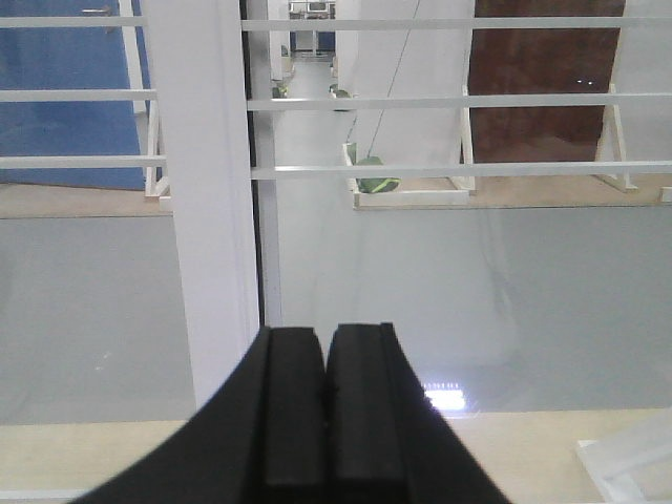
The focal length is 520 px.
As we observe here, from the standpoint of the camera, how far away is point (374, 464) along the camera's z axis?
0.242ft

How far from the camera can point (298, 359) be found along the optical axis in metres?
0.100

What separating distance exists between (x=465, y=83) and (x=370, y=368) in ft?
1.395

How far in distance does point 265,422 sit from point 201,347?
504 mm

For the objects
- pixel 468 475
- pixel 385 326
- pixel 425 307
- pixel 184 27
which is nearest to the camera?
pixel 468 475

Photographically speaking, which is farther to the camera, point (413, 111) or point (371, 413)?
point (413, 111)

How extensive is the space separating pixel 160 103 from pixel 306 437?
17.28 inches

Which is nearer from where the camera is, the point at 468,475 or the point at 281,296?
the point at 468,475

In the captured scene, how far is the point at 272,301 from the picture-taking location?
1.843ft

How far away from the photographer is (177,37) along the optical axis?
0.446m

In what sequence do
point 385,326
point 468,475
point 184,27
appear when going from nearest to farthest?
point 468,475
point 385,326
point 184,27

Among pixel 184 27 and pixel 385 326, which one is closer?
pixel 385 326

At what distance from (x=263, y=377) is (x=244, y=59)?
1.357 feet

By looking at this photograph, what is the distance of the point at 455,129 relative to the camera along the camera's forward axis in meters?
0.486

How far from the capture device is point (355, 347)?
0.101 metres

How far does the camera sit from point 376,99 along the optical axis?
47.5 centimetres

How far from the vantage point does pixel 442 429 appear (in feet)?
0.269

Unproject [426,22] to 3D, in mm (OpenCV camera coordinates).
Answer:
(90, -179, 453)

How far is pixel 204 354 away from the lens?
0.567 m

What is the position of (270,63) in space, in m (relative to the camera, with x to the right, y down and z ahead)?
(-0.046, -0.148, 0.465)

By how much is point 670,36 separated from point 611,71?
0.176ft

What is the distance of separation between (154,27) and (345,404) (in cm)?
43.6

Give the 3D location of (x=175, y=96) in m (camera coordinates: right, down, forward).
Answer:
(-0.131, -0.119, 0.466)
